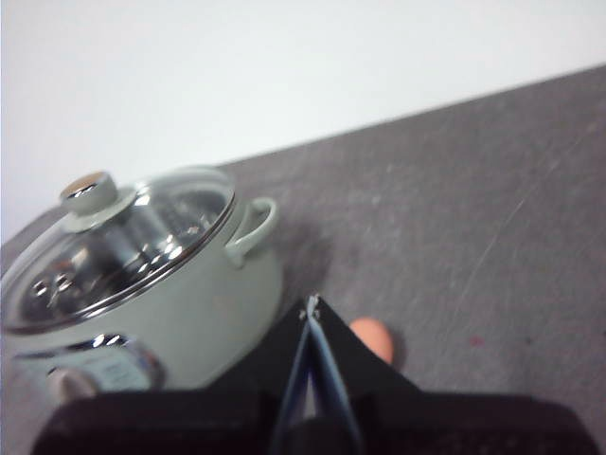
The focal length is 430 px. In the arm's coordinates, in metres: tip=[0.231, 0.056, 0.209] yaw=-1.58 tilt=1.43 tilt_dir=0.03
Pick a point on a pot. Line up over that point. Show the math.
Pot: pixel (152, 285)
Spot straight below the gripper: below the image
Gap right in the image ≈ -0.138 m
Gap up in the image ≈ 0.145 m
Image right, in the arm's axes = (cos(yaw), sin(yaw)) = (cos(-1.58), sin(-1.58)) = (-0.009, -1.000)
Image up, in the arm's axes = (-sin(yaw), cos(yaw)) = (1.000, -0.009)
Move = gap right · image right + gap up · image up = -0.138 · (-0.009, -1.000) + 0.145 · (1.000, -0.009) = (0.146, 0.137) m
New position = tip + move = (0.231, 0.056) + (0.146, 0.137) = (0.377, 0.193) m
Length of the move = √(0.146² + 0.137²) = 0.200 m
Lined up already (within 0.02 m)? 0.200 ≥ 0.02, so no
